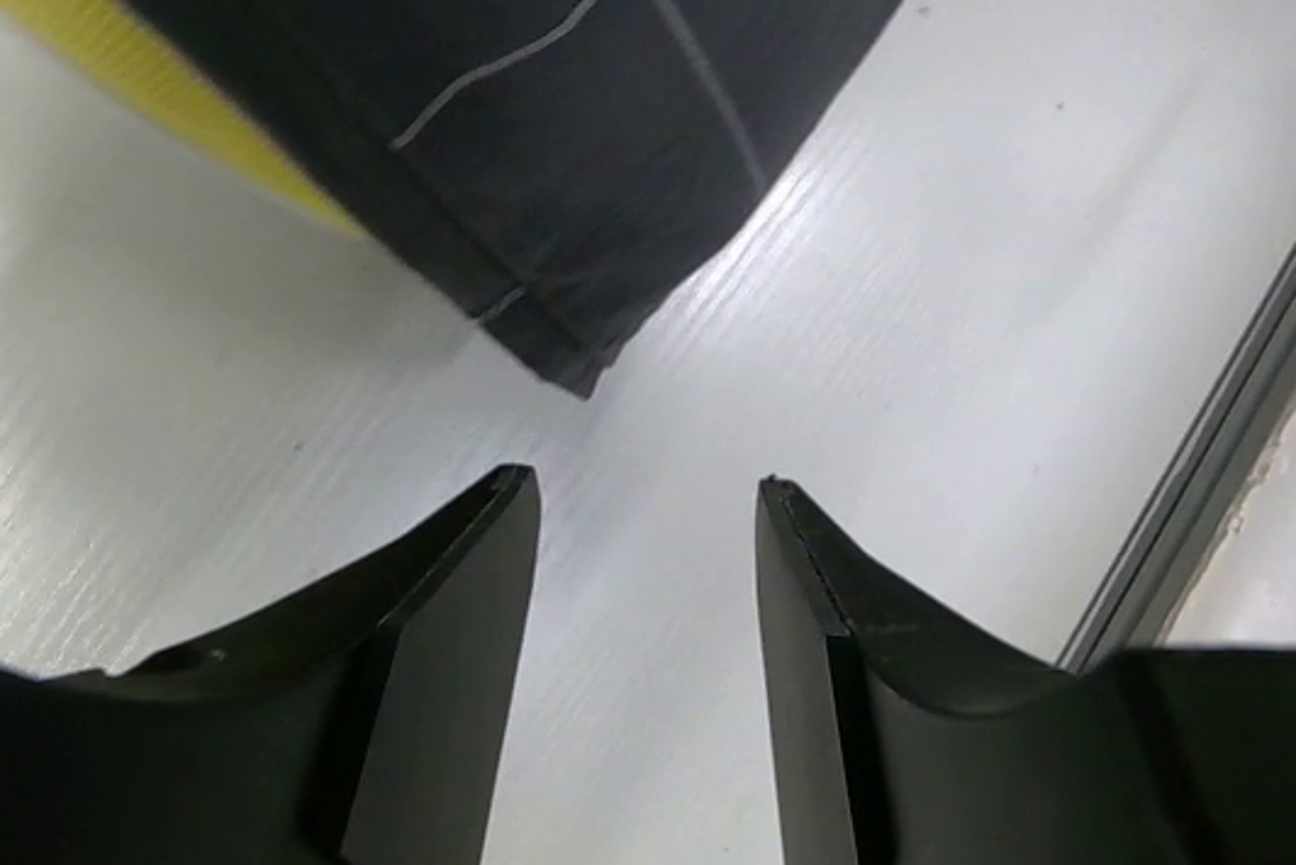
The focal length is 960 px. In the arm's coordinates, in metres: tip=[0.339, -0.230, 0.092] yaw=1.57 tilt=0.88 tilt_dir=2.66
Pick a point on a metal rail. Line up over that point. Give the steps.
Metal rail: at (1289, 354)
Going straight down, the gripper lands at: (486, 420)
Offset right in the picture ~ 0.326 m
Offset up in the picture ~ 0.001 m
Picture right, in the arm's axes = (cos(yaw), sin(yaw)) = (cos(1.57), sin(1.57)) = (0.001, 1.000)
Picture up, in the arm's axes = (-sin(yaw), cos(yaw)) = (-1.000, 0.001)
Move = offset right * picture right + offset up * picture up = 0.326 * (0.001, 1.000) + 0.001 * (-1.000, 0.001) = (-0.001, 0.326) m
New position = tip + move = (0.339, -0.230) + (-0.001, 0.326) = (0.338, 0.096) m
Distance to move = sqrt((-0.001)**2 + 0.326**2) = 0.326 m
Lined up before moving (within 0.02 m)? 0.326 >= 0.02, so no
